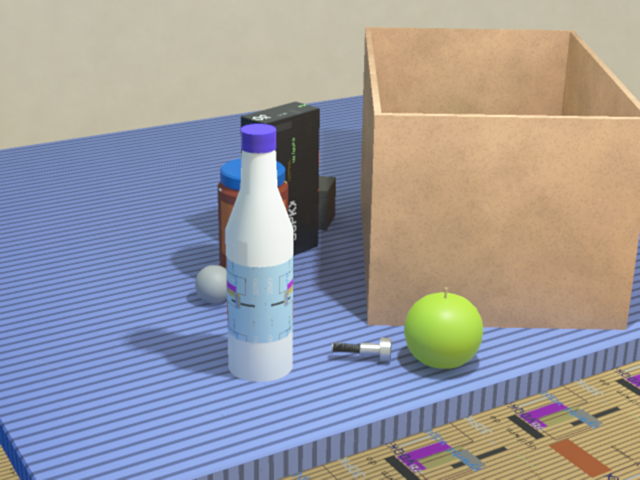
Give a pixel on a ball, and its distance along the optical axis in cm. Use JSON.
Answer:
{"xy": [212, 284], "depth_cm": 113.0}

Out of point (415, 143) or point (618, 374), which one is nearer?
point (415, 143)

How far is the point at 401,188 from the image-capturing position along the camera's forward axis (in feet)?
3.460

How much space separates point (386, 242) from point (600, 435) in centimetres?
122.6

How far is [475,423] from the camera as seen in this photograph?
217.4 cm

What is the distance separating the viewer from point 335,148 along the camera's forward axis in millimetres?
1630

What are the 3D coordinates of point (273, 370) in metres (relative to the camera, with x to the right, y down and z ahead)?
(-0.042, 0.119, 1.007)

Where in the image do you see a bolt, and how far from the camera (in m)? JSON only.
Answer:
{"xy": [367, 349], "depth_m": 1.038}

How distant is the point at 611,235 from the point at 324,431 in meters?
0.352

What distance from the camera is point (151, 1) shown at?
3.301 m

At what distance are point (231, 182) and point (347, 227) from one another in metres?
0.262

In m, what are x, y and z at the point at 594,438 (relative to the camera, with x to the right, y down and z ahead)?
(0.530, 0.383, 2.131)

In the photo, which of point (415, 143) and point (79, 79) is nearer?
point (415, 143)

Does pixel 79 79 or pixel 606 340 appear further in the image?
pixel 79 79

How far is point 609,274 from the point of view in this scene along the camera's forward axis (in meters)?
1.087

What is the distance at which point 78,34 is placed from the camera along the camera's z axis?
10.743 ft

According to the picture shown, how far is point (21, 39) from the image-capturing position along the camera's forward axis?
323.1cm

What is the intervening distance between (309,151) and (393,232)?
20.5cm

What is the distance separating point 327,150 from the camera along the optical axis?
5.318ft
